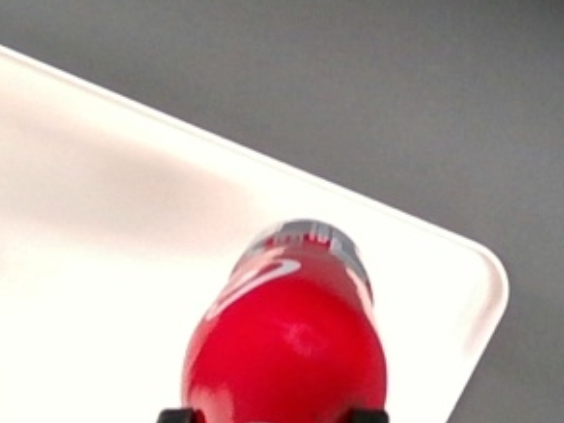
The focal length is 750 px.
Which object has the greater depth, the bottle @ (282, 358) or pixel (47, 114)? Pixel (47, 114).
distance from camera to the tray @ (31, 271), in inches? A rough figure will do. About 18 in.
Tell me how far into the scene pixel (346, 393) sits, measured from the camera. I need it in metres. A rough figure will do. About 0.15 m.
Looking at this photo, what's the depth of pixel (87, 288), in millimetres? About 470 mm.
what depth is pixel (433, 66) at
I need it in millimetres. About 431 mm.
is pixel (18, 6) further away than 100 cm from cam No.
